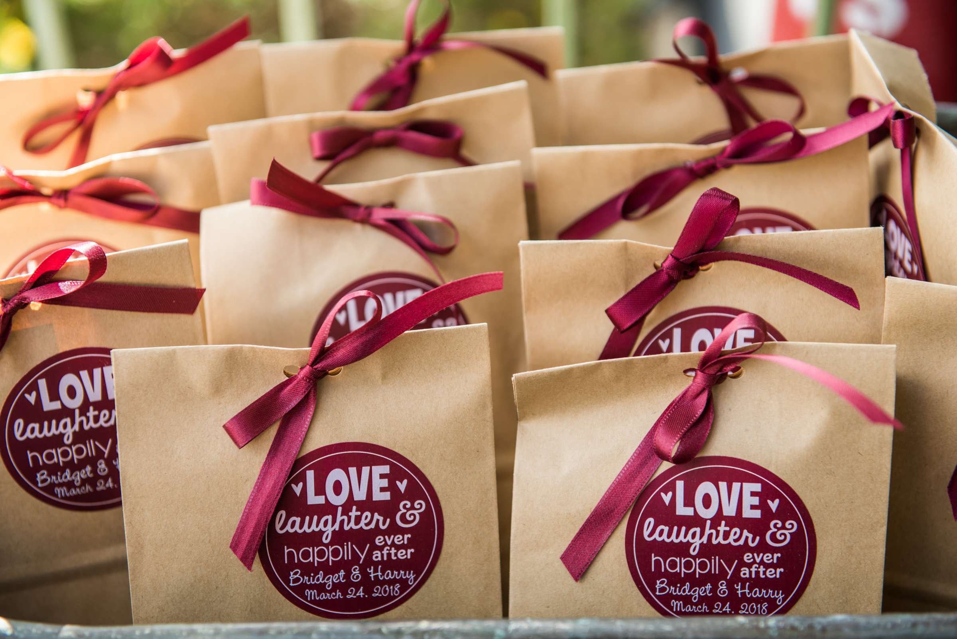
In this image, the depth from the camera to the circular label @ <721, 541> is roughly 261 mm.
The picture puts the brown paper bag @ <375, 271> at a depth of 318 mm.
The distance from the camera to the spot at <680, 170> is 320 mm.
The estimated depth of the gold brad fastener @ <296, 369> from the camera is 272 mm.
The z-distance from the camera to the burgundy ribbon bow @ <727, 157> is 321 mm.
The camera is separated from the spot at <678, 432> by 258 mm.
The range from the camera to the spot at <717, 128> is 366 mm.
